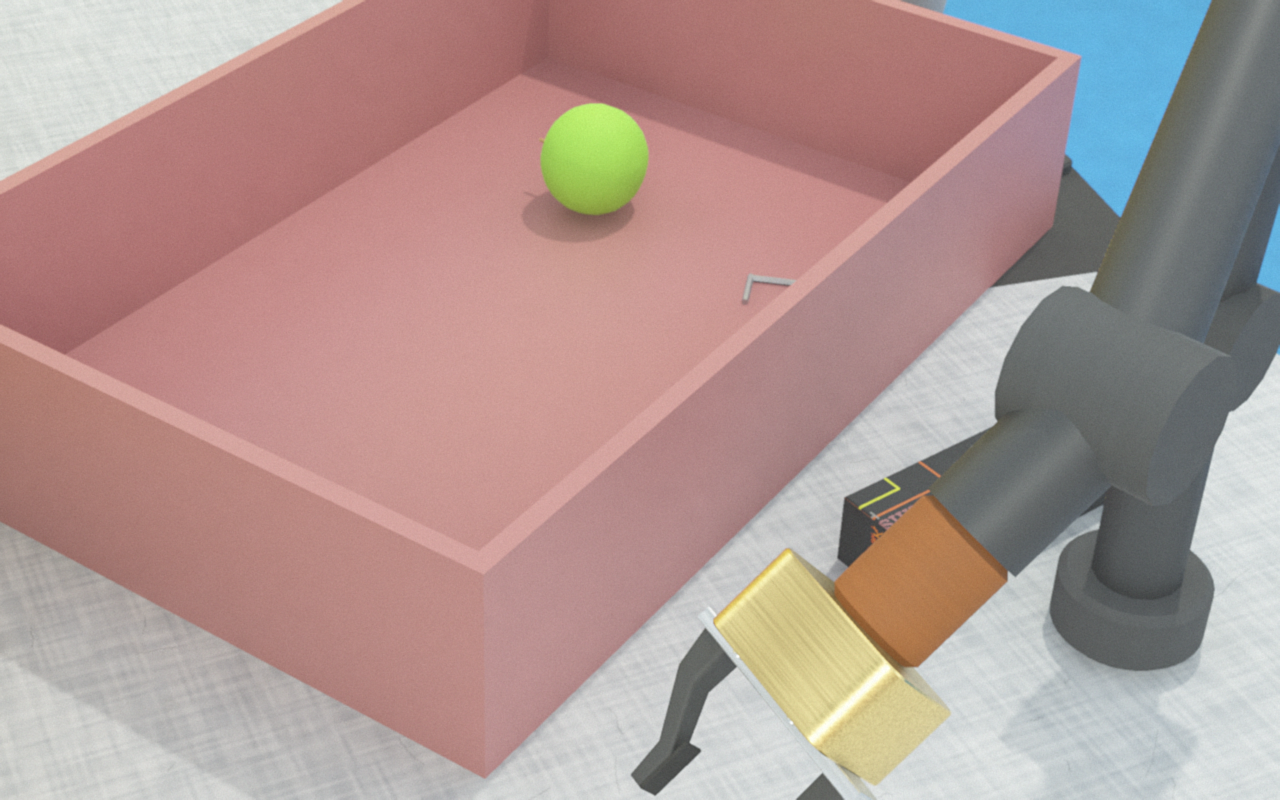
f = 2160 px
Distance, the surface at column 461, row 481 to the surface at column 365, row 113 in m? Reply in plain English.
About 0.34 meters, straight-line.
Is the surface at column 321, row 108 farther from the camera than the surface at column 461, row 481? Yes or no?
yes
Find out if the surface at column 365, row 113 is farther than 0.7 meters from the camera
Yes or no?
yes
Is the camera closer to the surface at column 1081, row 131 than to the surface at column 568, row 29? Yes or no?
no
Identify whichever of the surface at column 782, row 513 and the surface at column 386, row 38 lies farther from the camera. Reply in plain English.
The surface at column 386, row 38, by depth.
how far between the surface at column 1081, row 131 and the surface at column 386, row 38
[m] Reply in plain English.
Estimated: 1.72 meters.
